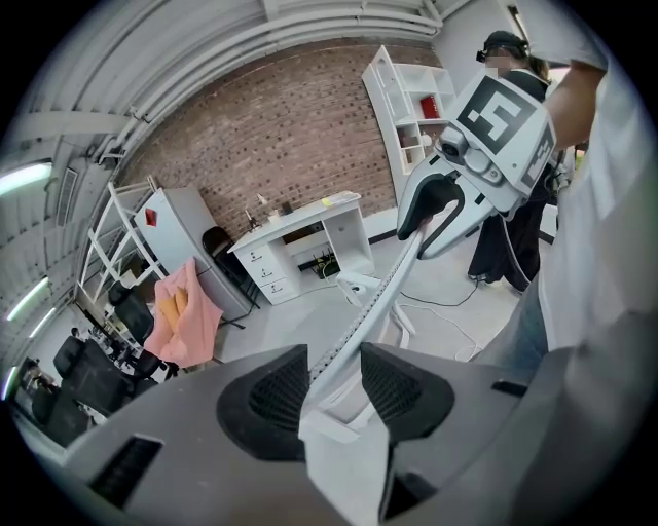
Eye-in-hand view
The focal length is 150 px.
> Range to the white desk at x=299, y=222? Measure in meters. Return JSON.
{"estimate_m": 1.17}
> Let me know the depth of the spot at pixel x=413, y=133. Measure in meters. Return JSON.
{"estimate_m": 1.16}
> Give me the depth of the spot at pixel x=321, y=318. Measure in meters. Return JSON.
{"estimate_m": 1.25}
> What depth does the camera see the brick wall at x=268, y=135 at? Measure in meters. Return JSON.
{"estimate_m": 1.22}
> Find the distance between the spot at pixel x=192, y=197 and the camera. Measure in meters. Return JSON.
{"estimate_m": 1.18}
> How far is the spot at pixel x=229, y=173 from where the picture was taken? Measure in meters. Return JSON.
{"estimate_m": 1.33}
